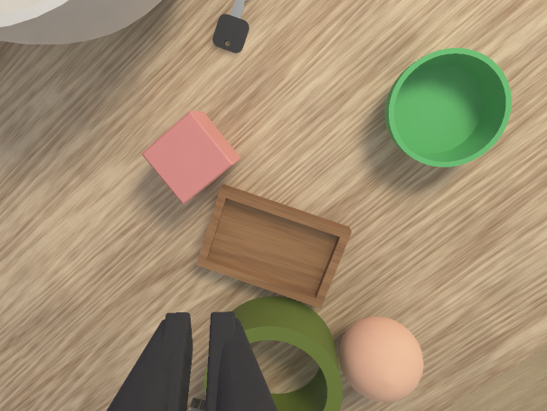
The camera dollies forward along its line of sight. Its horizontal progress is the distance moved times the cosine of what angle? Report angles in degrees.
78 degrees
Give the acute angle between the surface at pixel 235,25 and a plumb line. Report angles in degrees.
90 degrees
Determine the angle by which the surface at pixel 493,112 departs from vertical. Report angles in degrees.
7 degrees
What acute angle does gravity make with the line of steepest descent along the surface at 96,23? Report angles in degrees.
4 degrees
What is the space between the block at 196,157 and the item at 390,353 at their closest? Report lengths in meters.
0.14 metres
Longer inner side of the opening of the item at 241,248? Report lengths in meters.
0.09 metres
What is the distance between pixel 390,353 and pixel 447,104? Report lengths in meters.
0.17 metres
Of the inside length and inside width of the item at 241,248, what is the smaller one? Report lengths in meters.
0.05 metres
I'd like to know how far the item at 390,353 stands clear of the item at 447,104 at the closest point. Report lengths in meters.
0.11 metres
